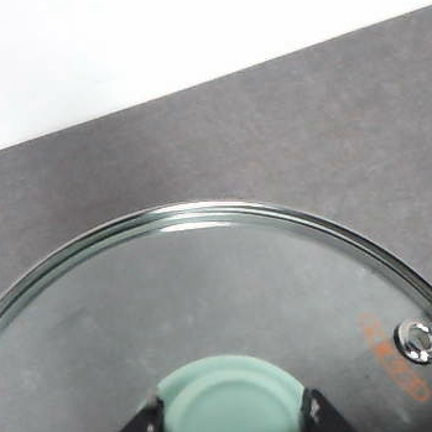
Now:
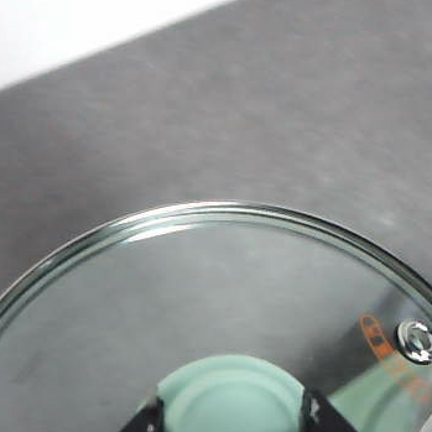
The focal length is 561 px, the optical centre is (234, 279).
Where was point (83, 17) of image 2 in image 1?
[256, 32]
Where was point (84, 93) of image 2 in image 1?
[248, 103]
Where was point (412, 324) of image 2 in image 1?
moved
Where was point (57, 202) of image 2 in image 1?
hidden
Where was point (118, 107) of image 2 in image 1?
[279, 118]
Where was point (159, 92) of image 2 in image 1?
[318, 106]
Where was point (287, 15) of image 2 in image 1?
out of view
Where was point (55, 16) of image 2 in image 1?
[232, 29]
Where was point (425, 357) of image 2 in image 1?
moved
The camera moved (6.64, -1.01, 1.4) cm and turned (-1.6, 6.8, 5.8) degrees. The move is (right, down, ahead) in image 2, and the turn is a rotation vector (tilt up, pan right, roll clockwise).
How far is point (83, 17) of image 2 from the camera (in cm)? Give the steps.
Same point in image 1: (256, 32)
Lens distortion: small
Corrected for the turn = (256, 32) rotated by (1.6, -6.8, -5.8) degrees = (163, 14)
Parallax in x = 163 - 83 = 80 px
Pixels from centre = 163 - 234 = -71 px
Depth = (focal length * move right - pixels from centre * move ahead) / parallax = (561 * 6.64 - (-71) * 1.4) / 80 = (3725.04 - (-99.4)) / 80 = 3824.44 / 80 = 47.8 cm
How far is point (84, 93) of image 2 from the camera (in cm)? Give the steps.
Same point in image 1: (248, 103)
Lens distortion: small
Corrected for the turn = (248, 103) rotated by (1.6, -6.8, -5.8) degrees = (162, 87)
Parallax in x = 162 - 84 = 78 px
Pixels from centre = 162 - 234 = -72 px
Depth = (focal length * move right - pixels from centre * move ahead) / parallax = (561 * 6.64 - (-72) * 1.4) / 78 = (3725.04 - (-100.8)) / 78 = 3825.84 / 78 = 49.0 cm
